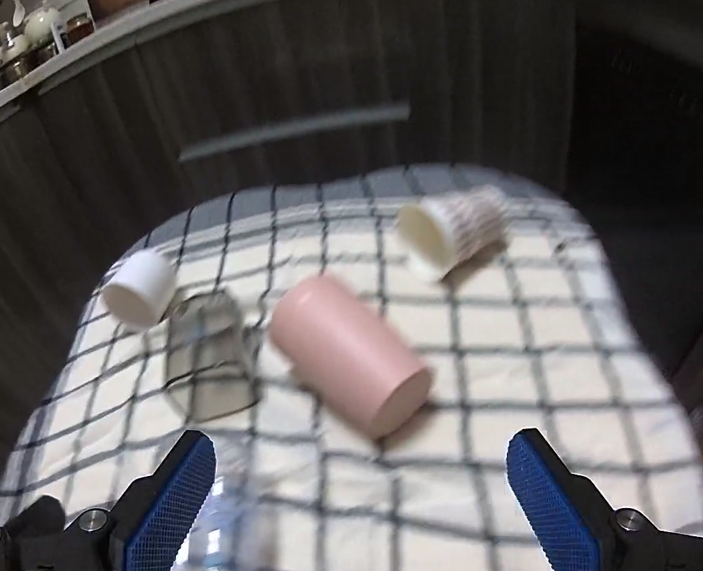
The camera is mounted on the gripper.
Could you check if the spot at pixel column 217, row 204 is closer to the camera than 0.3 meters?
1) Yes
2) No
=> 2) No
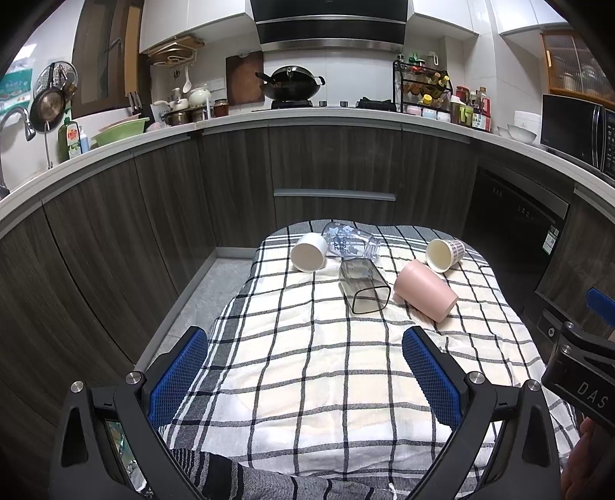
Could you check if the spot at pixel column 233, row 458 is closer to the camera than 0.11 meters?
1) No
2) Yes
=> 1) No
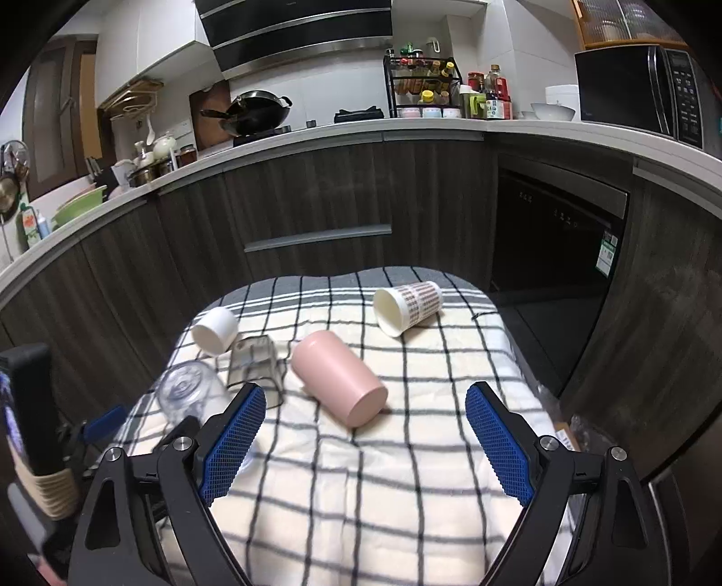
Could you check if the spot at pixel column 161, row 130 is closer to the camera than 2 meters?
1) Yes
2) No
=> 1) Yes
